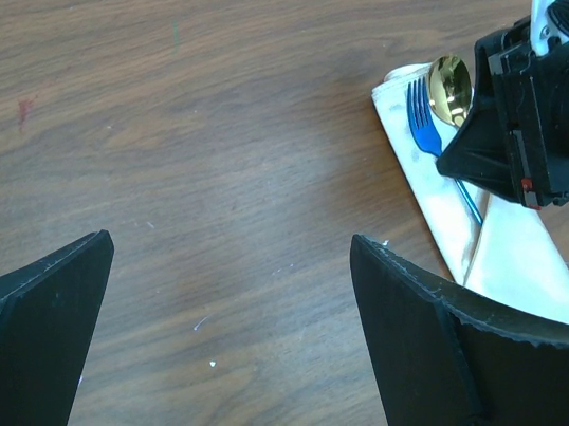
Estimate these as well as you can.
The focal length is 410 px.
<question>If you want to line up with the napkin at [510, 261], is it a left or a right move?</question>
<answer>To center on the napkin at [510, 261], the arm must translate right.</answer>
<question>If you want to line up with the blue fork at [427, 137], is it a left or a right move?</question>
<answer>To center on the blue fork at [427, 137], the arm must translate right.</answer>
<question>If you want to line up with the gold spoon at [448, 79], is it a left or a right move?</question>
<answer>To center on the gold spoon at [448, 79], the arm must translate right.</answer>
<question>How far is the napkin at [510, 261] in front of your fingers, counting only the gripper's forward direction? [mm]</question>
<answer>Looking down the gripper's axis, the fingertips are behind the napkin at [510, 261] by 74mm.</answer>
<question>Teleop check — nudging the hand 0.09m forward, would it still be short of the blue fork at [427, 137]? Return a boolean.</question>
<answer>true</answer>
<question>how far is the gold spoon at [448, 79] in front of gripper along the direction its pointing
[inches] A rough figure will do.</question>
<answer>The remaining forward travel before the fingers are even with the gold spoon at [448, 79] is 7in.</answer>
